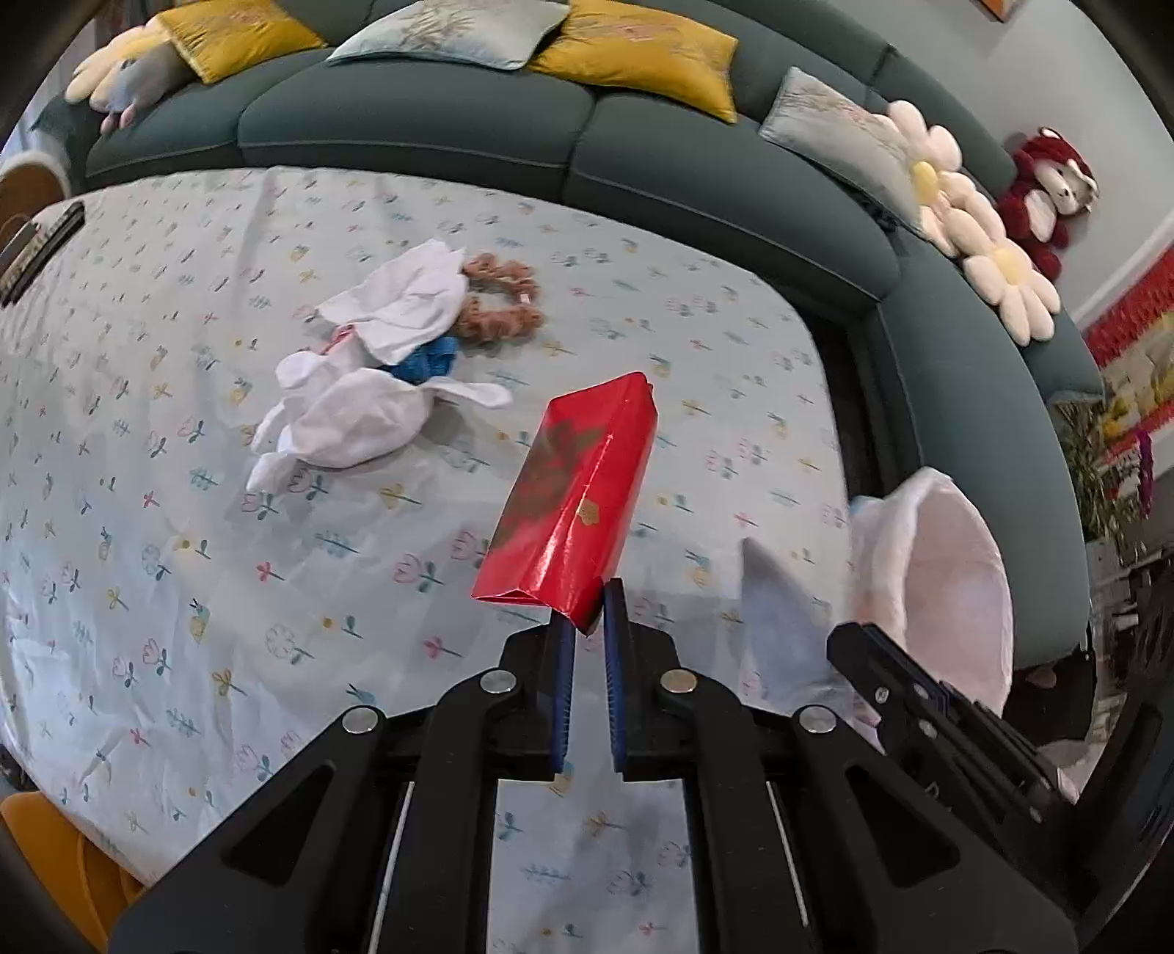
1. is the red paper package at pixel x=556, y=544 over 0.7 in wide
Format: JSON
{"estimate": true}
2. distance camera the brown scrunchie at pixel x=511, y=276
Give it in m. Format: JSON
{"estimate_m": 0.290}
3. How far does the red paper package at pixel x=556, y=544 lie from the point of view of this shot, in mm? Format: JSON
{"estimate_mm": 114}
